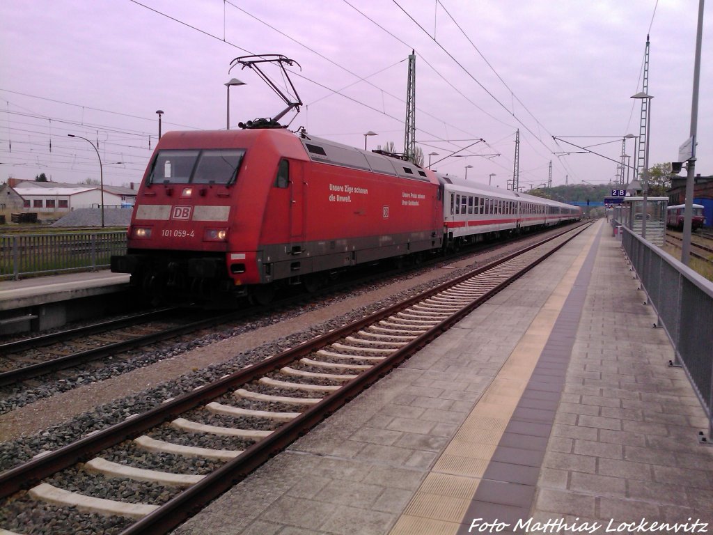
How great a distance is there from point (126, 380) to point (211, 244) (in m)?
3.45

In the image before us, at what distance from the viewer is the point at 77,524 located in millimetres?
3533

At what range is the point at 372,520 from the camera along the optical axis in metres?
3.38

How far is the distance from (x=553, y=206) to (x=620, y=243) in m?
26.2

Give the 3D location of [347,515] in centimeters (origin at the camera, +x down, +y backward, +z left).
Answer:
(145, -343, 5)

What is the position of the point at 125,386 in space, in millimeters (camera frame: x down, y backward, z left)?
(1281, -6340, 2491)

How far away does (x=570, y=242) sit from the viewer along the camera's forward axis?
3334 centimetres

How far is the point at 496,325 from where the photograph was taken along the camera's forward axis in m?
9.19

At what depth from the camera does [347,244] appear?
1338 centimetres

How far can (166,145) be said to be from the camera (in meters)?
10.6

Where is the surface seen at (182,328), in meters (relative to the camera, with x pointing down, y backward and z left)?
(0.94, -9.07, 2.69)

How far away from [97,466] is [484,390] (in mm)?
3507

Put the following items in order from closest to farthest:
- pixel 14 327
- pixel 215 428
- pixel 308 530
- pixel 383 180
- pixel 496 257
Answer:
pixel 308 530
pixel 215 428
pixel 14 327
pixel 383 180
pixel 496 257

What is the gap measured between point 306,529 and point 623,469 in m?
2.22

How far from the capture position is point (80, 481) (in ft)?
13.6

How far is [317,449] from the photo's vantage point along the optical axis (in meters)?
4.43

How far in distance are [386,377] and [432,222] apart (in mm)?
14095

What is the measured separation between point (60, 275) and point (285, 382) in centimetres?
895

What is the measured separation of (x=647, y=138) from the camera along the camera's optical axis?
2295 cm

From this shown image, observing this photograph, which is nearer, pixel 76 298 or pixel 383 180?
pixel 76 298

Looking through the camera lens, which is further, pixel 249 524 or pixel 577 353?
pixel 577 353

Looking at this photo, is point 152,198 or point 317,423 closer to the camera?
point 317,423

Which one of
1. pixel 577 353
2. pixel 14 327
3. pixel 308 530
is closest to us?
pixel 308 530
